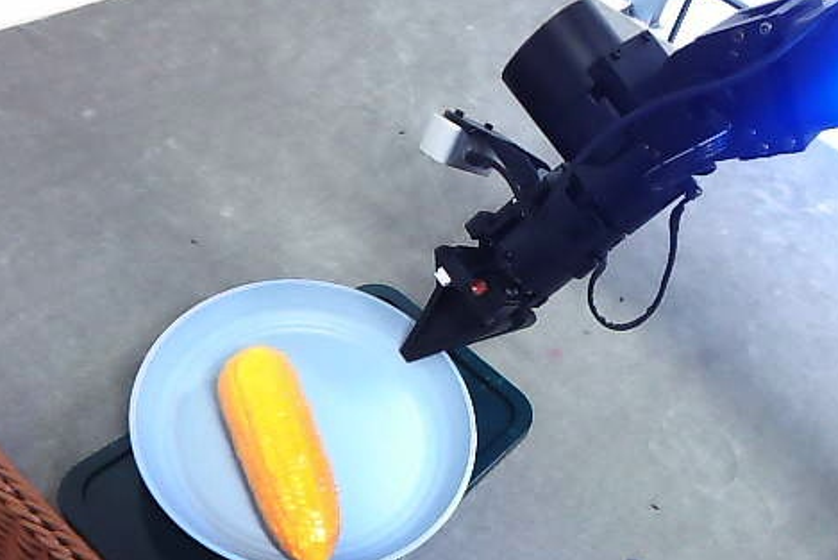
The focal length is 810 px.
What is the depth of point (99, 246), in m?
0.59
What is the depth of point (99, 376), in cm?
52.0
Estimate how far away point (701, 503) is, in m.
0.56
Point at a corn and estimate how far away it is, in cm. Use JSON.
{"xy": [279, 446], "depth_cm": 47.1}
